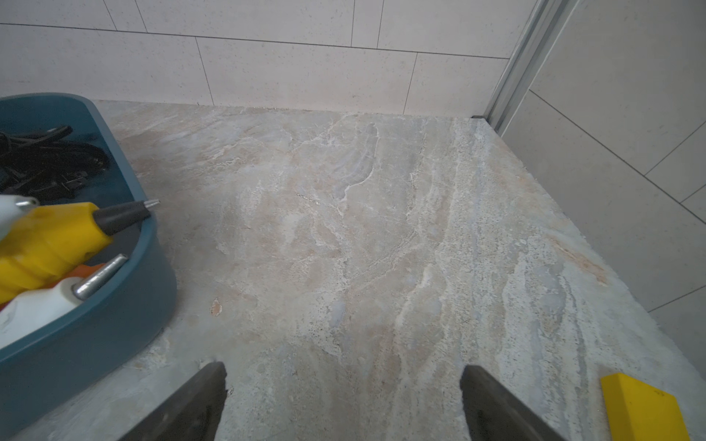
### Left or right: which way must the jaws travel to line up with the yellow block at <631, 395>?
right

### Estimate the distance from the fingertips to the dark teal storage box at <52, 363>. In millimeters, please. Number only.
131

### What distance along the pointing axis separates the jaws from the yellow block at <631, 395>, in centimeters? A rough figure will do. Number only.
3

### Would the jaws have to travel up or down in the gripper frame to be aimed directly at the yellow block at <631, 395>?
down

